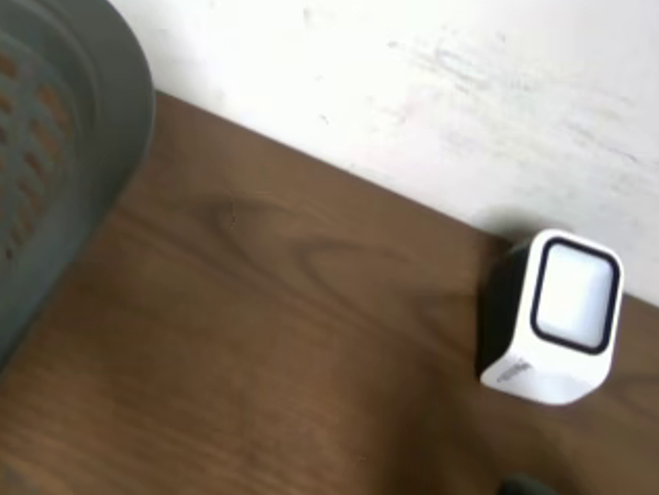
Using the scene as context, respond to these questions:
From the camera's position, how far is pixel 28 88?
0.290 m

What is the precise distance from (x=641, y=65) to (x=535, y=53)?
0.068 metres

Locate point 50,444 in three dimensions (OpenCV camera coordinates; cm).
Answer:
(-18.5, 13.1, 42.2)

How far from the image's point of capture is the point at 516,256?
0.586 m

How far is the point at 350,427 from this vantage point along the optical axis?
1.713 feet

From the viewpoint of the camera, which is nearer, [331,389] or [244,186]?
[331,389]

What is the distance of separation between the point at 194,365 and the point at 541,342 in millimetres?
268

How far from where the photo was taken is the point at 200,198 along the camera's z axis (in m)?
0.560

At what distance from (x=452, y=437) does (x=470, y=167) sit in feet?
0.747

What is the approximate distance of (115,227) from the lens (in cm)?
51.3

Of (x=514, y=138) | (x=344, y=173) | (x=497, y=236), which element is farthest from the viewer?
(x=497, y=236)

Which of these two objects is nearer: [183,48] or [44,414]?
[44,414]

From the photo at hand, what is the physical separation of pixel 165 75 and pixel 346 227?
208 mm

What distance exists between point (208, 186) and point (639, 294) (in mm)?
437

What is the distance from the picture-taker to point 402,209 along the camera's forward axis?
0.645 metres

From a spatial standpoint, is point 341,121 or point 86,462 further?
point 341,121

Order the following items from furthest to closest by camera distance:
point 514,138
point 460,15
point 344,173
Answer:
point 344,173
point 514,138
point 460,15

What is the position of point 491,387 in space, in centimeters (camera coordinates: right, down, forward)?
(13.2, 11.8, 59.4)

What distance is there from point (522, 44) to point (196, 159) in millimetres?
265

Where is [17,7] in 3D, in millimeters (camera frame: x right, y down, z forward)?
(-124, -96, 254)

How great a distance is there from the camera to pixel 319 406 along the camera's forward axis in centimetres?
51.8

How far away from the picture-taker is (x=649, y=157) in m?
0.570

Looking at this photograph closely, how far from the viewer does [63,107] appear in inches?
10.99
